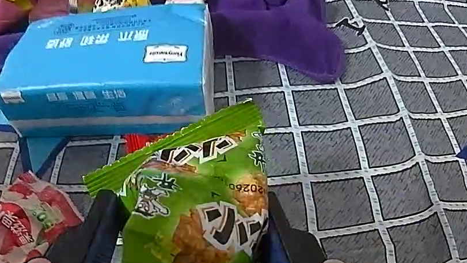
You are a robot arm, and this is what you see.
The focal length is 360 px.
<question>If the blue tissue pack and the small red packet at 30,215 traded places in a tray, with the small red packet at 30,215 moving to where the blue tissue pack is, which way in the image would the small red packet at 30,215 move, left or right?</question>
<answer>right</answer>
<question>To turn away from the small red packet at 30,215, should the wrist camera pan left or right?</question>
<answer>right</answer>
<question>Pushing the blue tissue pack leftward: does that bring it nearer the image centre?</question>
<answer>no</answer>
